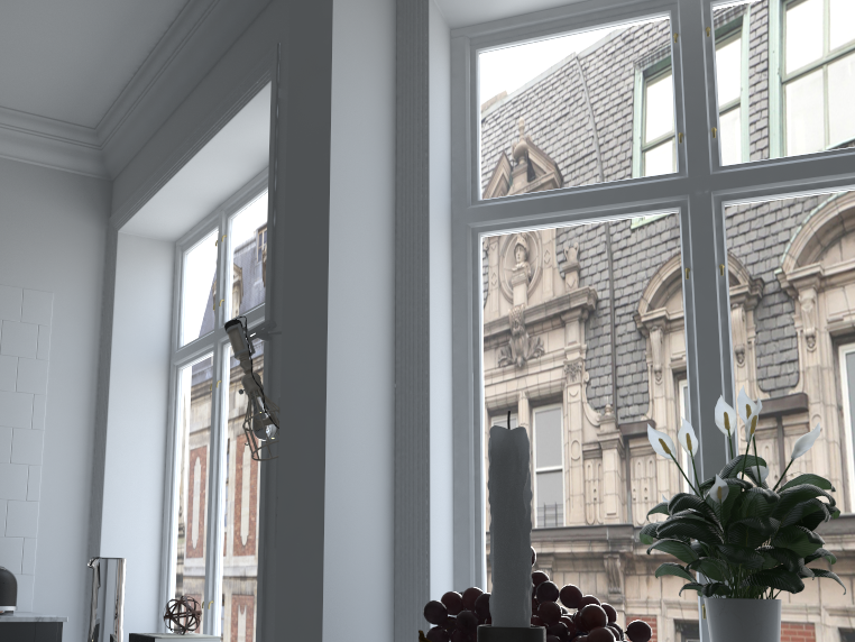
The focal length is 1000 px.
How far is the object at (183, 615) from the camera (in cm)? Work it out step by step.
Endpoints: (183, 595), (182, 634)
Actual span ≈ 15.1 cm
Span in pixels = √((183 − 182)² + (634 − 595)²) = 39 px
Distance = focal length × actual span ÷ span in pixels = 1000 × 15.1 ÷ 39 = 387.2 cm
